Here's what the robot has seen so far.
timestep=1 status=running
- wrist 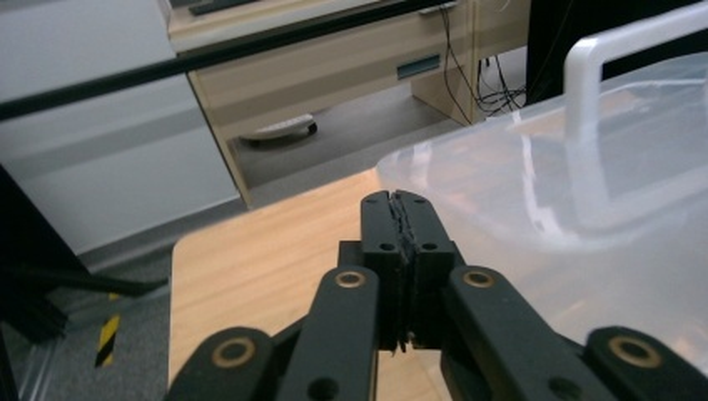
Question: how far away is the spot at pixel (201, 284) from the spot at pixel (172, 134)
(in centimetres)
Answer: roughly 103.7cm

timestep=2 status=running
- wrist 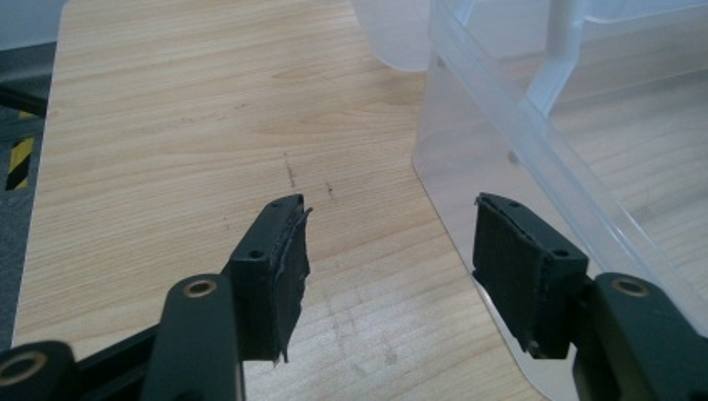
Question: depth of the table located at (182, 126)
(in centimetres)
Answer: roughly 25.3cm

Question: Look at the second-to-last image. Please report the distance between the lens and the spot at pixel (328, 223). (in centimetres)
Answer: roughly 49.6cm

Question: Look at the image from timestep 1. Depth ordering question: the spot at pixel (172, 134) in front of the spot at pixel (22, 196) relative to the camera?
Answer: no

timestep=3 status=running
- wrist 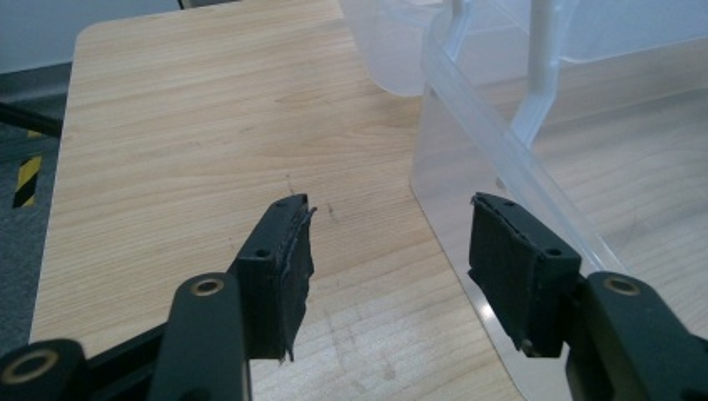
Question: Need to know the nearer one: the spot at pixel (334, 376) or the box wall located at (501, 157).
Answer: the box wall located at (501, 157)

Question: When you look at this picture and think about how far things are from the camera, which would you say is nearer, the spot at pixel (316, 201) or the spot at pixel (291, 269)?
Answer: the spot at pixel (291, 269)

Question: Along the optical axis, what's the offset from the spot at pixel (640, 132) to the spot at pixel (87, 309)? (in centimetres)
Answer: roughly -8.5cm

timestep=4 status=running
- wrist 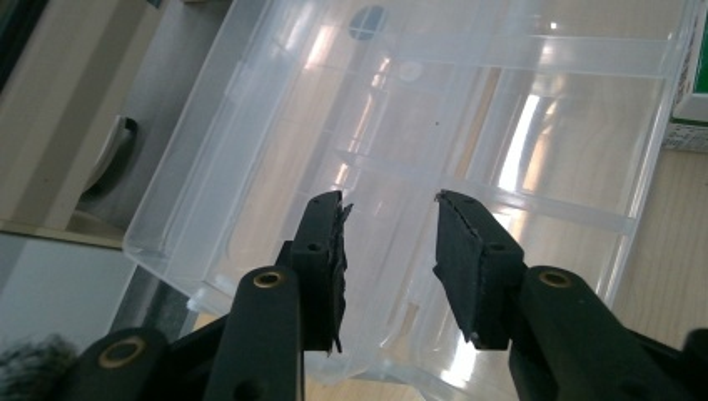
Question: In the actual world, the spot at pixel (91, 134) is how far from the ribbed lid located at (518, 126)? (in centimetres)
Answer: roughly 124.3cm

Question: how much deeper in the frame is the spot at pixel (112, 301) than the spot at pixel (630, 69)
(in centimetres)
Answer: roughly 94.7cm

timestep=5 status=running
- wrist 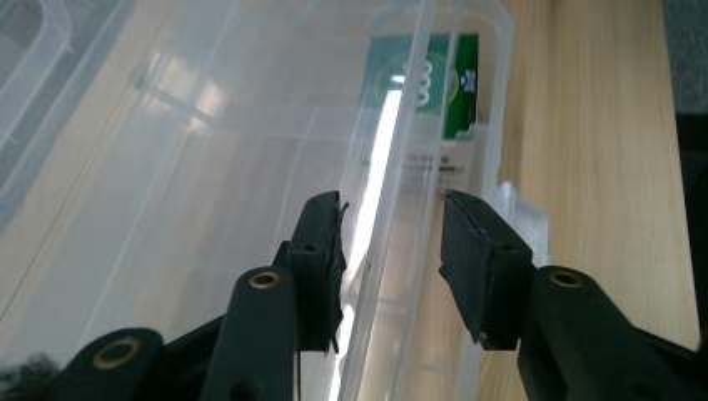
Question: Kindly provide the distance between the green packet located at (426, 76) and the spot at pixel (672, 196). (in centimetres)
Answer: roughly 18.6cm

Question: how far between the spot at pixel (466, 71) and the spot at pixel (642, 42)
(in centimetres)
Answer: roughly 17.6cm

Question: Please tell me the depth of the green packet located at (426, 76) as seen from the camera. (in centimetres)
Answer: roughly 23.7cm

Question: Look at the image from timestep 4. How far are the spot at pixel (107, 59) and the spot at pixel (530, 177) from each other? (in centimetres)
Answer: roughly 127.7cm

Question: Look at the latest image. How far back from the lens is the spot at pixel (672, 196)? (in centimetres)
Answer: roughly 24.4cm

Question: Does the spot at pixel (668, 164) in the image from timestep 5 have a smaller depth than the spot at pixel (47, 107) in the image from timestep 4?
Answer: yes

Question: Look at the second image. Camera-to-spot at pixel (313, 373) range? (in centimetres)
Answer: roughly 16.7cm

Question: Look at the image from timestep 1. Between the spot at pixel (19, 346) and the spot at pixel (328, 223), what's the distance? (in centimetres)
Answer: roughly 129.5cm

